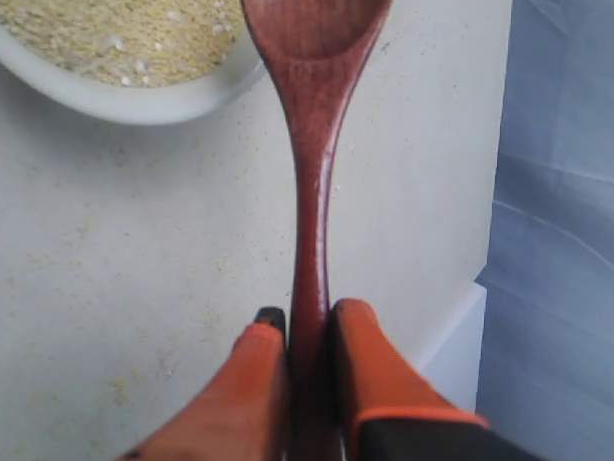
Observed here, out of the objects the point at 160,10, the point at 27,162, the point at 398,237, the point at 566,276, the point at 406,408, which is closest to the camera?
the point at 406,408

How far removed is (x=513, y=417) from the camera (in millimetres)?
1136

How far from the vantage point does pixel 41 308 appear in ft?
0.728

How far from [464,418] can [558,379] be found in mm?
999

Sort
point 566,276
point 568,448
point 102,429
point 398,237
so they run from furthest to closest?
1. point 568,448
2. point 566,276
3. point 398,237
4. point 102,429

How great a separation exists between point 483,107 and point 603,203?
274 millimetres

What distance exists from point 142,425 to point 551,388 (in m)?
0.885

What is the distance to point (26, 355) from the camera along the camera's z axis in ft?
0.744

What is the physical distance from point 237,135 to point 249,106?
17 millimetres

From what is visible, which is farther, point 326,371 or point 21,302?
point 21,302

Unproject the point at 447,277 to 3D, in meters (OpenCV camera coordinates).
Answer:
(0.174, 0.058, 0.618)

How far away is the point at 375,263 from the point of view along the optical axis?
454mm

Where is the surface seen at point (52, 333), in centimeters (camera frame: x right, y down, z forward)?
(-11.7, 4.7, 23.2)

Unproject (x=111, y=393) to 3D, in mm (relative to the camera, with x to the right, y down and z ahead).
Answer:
(-107, 89, 277)

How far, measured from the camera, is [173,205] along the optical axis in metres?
0.253

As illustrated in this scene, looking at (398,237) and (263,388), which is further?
(398,237)

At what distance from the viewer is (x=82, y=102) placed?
140 millimetres

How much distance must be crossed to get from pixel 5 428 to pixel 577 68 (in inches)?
24.34

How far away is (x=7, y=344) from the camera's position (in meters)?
0.217

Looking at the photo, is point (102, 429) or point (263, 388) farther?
point (102, 429)

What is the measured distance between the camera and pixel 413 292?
556 mm

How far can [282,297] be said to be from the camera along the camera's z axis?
1.194 ft

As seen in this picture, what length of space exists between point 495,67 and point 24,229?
1.415 ft
